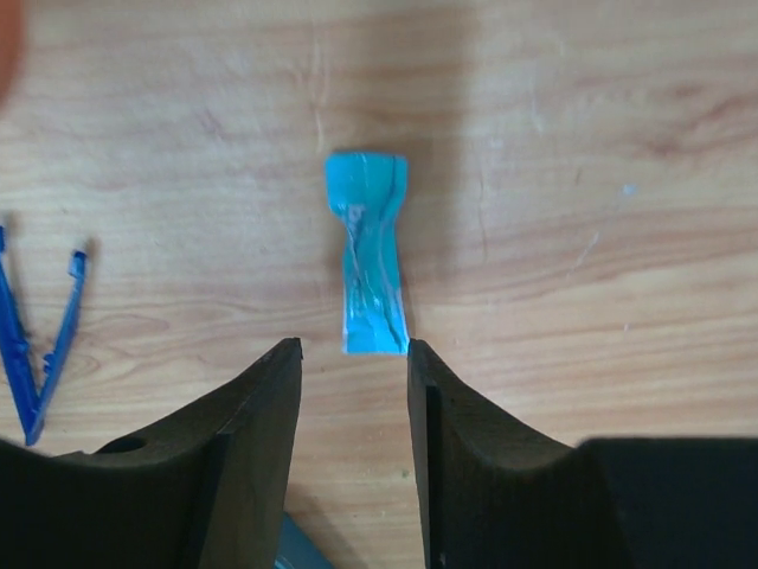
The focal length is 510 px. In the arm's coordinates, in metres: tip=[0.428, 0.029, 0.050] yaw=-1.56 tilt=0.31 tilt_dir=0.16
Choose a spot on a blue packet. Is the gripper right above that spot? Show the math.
Blue packet: at (365, 174)
Where the gripper would land: (358, 308)
Offset right in the image ≈ 0.003 m
Offset up in the image ≈ 0.046 m
Image right, in the arm's axes = (cos(yaw), sin(yaw)) = (cos(-1.56), sin(-1.56)) = (0.011, -1.000)
Image up, in the arm's axes = (-sin(yaw), cos(yaw)) = (1.000, 0.011)
Move = offset right · image right + offset up · image up = 0.003 · (0.011, -1.000) + 0.046 · (1.000, 0.011) = (0.046, -0.002) m
Goal = tip + move = (0.428, 0.029) + (0.046, -0.002) = (0.474, 0.027) m
Distance to move = √(0.046² + (-0.002)²) = 0.046 m
Lined up (within 0.02 m)? 0.046 ≥ 0.02, so no
